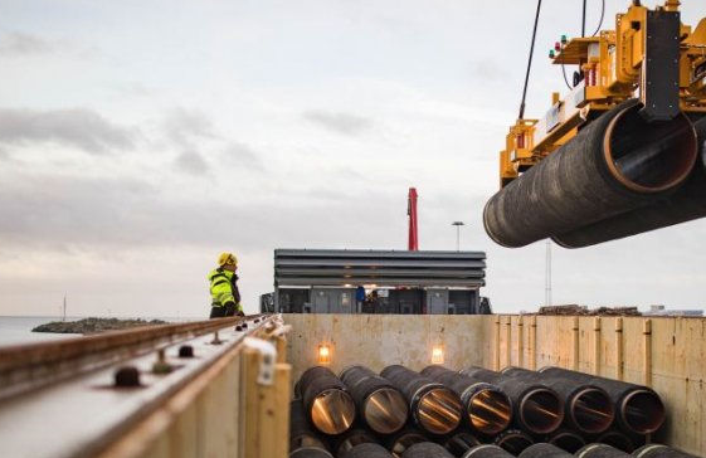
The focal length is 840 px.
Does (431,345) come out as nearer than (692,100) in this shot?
No

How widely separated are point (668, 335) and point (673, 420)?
4.47ft

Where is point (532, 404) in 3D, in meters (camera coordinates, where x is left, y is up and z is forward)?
(-3.21, -3.13, 14.85)

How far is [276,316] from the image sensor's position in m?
15.5

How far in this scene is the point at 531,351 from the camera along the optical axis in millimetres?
20234

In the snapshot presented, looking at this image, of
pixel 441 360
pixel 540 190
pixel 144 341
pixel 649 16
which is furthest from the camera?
pixel 441 360

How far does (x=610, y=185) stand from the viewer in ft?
33.7

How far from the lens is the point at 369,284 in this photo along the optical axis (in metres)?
27.1

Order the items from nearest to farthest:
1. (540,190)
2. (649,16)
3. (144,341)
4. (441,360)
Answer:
1. (144,341)
2. (649,16)
3. (540,190)
4. (441,360)

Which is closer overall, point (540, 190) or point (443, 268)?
point (540, 190)

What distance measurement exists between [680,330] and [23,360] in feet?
40.7

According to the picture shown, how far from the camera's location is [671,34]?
10324 mm

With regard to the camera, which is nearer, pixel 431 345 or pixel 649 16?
pixel 649 16

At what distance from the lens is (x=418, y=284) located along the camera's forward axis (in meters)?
27.2

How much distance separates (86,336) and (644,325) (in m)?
12.5

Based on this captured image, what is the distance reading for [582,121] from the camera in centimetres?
1285

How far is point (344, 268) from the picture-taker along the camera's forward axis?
26797 millimetres

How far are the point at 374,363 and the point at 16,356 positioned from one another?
21.3 m

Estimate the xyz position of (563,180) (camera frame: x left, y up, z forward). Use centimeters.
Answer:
(-293, 67, 1154)

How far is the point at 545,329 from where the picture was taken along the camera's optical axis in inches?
771

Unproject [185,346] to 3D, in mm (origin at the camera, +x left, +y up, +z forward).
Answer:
(778, -548, 3939)

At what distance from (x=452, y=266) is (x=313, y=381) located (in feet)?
36.7

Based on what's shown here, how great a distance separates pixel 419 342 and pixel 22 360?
853 inches
